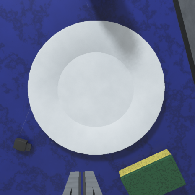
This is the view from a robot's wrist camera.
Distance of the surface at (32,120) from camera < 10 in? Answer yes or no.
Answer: no
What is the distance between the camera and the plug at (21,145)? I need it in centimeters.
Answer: 38.4 cm
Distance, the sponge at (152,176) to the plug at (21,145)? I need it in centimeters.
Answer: 23.6 cm
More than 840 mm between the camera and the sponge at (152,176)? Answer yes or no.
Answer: no
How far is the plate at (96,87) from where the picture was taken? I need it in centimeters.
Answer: 37.1 cm
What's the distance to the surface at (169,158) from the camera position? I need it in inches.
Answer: 14.9 in
